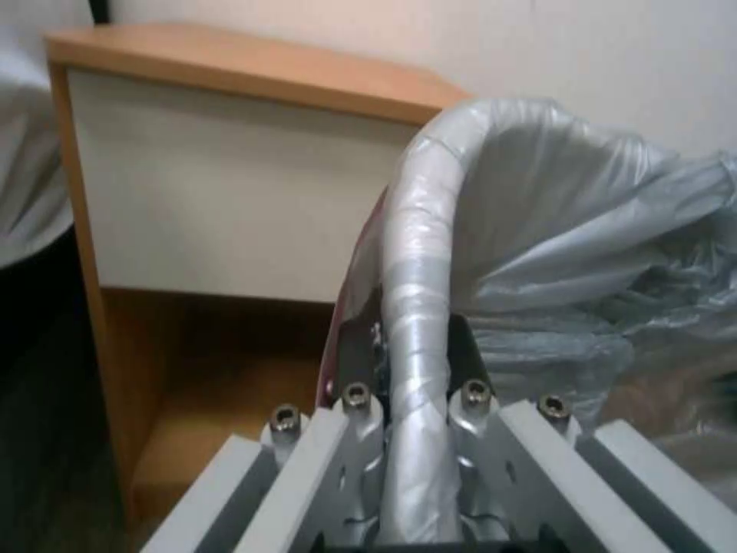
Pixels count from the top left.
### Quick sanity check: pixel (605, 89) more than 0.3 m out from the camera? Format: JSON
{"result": true}

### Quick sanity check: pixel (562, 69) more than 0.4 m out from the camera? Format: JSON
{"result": true}

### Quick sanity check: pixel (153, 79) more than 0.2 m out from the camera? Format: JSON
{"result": true}

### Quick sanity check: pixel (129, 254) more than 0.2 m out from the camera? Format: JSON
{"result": true}

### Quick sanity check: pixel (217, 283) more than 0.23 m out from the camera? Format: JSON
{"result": true}

